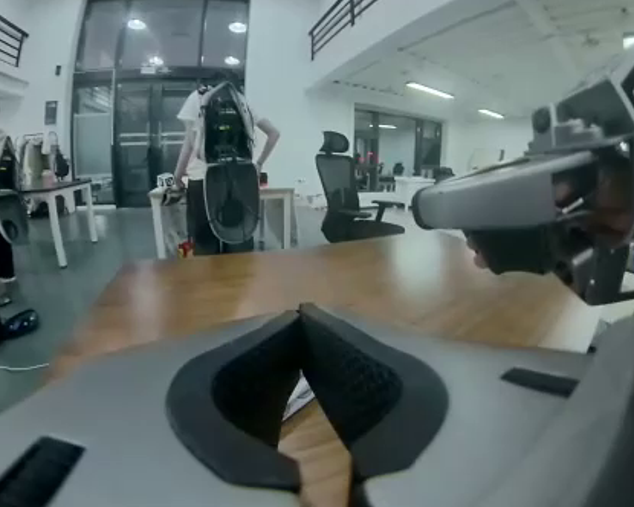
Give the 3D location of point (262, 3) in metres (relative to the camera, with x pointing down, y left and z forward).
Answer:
(-4.342, 0.912, 2.462)

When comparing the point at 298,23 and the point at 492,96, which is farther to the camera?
the point at 492,96

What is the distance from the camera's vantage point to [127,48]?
2080 millimetres

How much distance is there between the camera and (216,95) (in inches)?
34.04

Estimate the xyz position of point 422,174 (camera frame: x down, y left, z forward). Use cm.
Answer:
(-184.0, -264.4, 521.0)

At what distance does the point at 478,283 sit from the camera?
18.12 inches

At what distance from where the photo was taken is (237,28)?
2680 mm

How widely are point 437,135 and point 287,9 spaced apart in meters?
4.50

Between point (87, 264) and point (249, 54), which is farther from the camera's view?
point (249, 54)

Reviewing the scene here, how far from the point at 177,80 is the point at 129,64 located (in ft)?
3.11

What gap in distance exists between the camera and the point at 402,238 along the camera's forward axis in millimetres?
731

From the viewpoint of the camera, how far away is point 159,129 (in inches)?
117.68

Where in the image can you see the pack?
[297,397]

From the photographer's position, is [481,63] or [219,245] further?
[481,63]

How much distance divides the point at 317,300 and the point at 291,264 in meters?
0.15

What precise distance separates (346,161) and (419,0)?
1734 millimetres

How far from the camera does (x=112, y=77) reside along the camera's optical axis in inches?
87.19

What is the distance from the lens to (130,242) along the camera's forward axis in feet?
6.88
